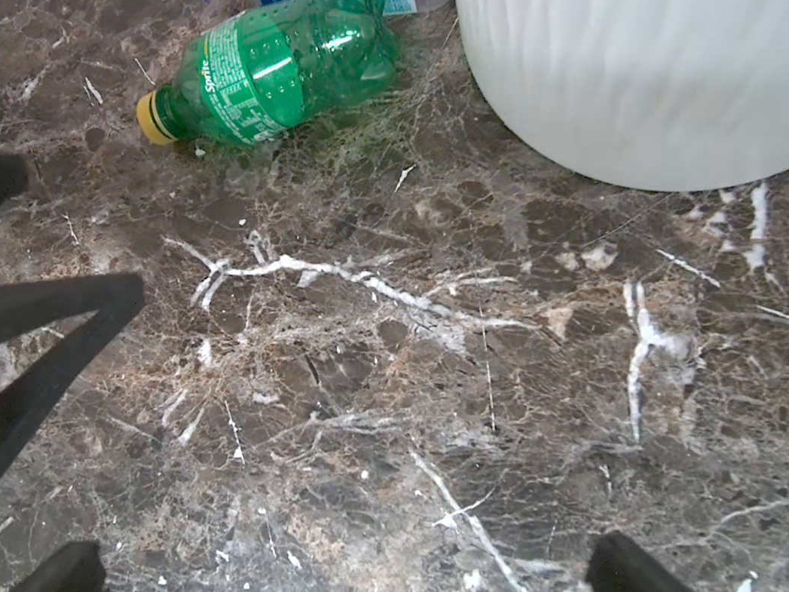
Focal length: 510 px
**If I'm looking into the lens and want the yellow cap at (148, 119) moved next to the green plastic bottle at (304, 56), do I move it to my left or right?**
left

**Hand placement for shoving the yellow cap at (148, 119) toward the gripper: right or left side of it, from the camera's view?**
left

